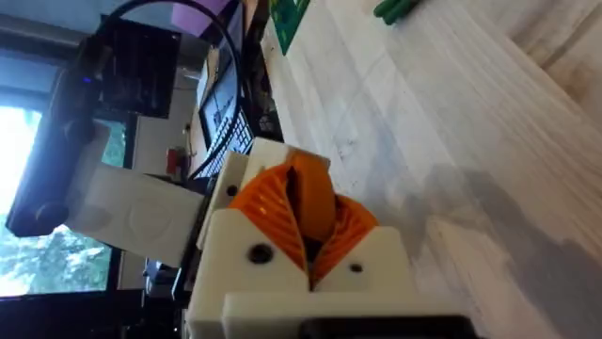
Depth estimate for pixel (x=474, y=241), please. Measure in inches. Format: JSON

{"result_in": 10.5}

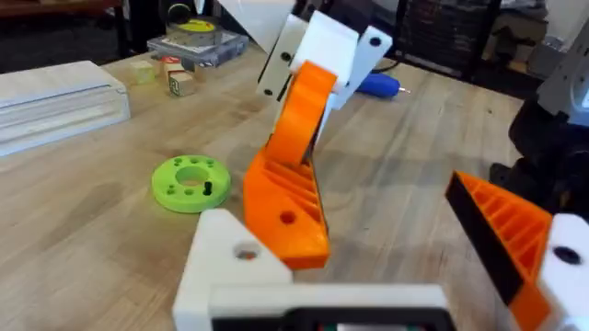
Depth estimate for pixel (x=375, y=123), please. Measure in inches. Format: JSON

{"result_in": 24.0}

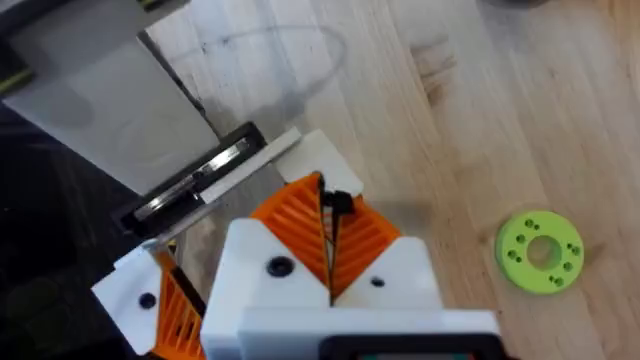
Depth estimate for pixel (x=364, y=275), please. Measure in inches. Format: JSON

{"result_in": 5.6}

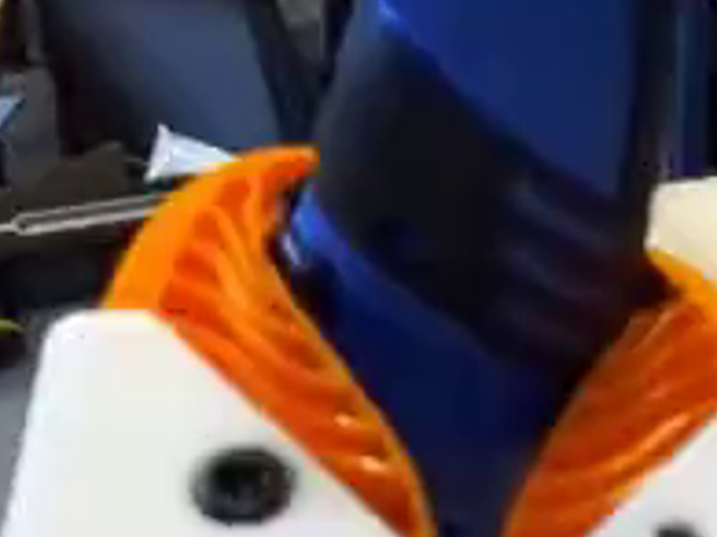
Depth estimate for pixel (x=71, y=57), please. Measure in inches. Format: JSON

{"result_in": 69.1}

